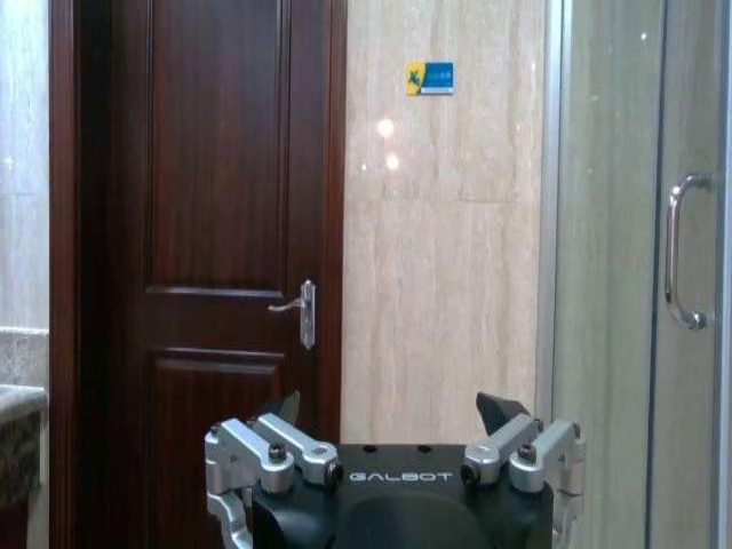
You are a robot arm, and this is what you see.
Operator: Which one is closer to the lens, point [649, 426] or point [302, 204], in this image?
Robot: point [649, 426]
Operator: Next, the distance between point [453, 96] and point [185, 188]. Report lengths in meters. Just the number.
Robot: 0.792
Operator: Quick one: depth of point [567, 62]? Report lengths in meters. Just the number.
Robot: 0.886
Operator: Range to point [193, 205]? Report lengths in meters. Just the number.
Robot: 1.108
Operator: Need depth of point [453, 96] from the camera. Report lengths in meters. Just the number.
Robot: 0.957
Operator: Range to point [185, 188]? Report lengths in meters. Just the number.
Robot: 1.110
